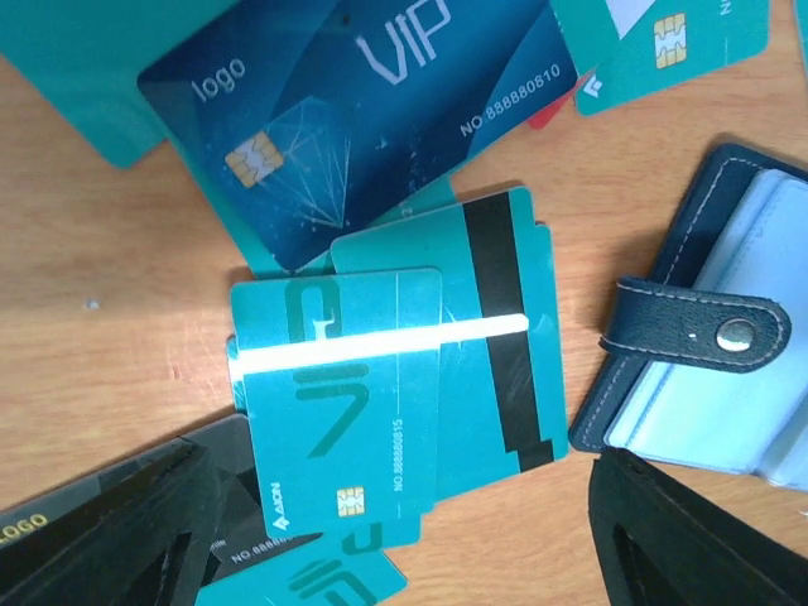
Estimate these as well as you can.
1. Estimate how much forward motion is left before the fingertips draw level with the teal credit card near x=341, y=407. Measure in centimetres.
Approx. 4.3 centimetres.
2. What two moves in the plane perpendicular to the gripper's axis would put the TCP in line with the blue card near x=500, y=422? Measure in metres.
Move 0.030 metres to the right and 0.031 metres down.
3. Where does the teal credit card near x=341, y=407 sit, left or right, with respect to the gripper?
The teal credit card near x=341, y=407? left.
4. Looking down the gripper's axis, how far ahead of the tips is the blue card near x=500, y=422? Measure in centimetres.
Roughly 5.3 centimetres ahead of the tips.
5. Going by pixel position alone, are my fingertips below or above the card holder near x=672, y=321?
In the camera image, the fingertips are below the card holder near x=672, y=321.
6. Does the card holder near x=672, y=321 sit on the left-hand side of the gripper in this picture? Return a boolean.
False
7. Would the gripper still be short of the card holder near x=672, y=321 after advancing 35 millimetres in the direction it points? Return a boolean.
True
